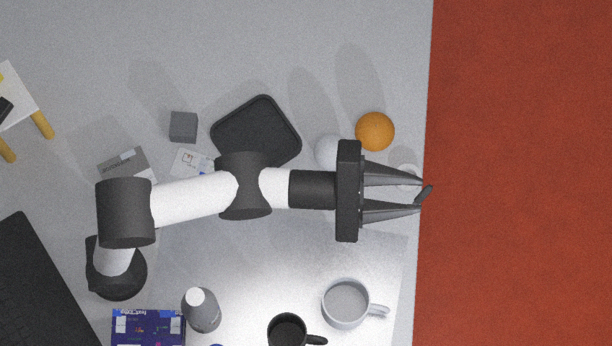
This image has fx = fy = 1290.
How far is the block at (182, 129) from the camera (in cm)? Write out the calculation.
Physical size ≈ 5.4 cm
Opposite edges: (182, 142), (184, 112)
Size in pixels = √((184 - 182)² + (142 - 112)²) = 30 px
Distance from the camera = focal length · physical size / size in pixels = 1290 · 5.4 / 30 = 232.2 cm
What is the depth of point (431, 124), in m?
2.97
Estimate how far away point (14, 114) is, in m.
2.14
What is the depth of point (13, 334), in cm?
220.8
